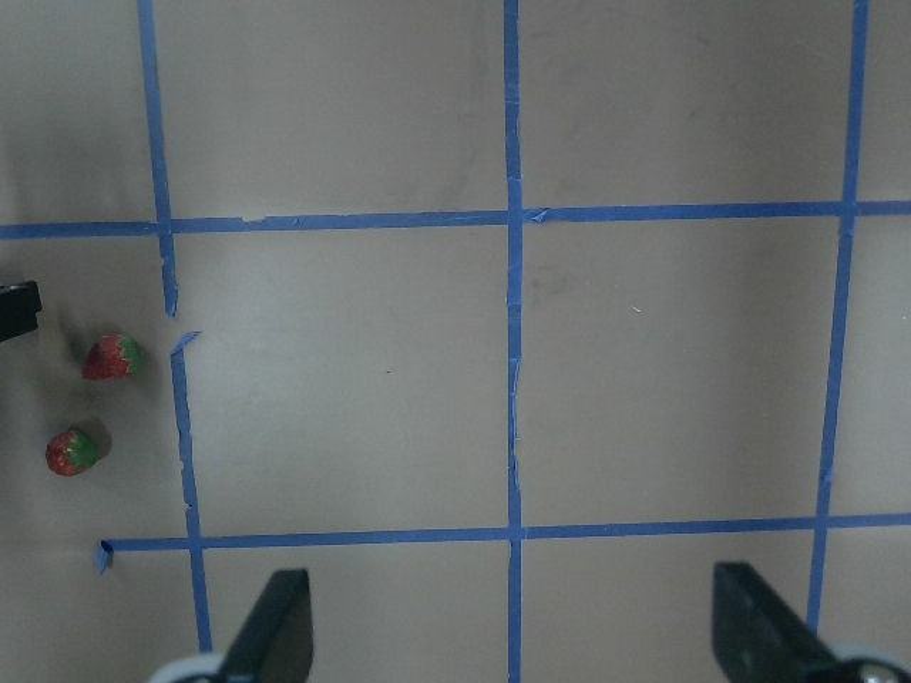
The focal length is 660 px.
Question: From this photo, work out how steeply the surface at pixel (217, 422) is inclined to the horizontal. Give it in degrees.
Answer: 0

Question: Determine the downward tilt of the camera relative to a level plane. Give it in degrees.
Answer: 79

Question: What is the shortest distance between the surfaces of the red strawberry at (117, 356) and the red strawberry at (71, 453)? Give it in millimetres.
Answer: 45

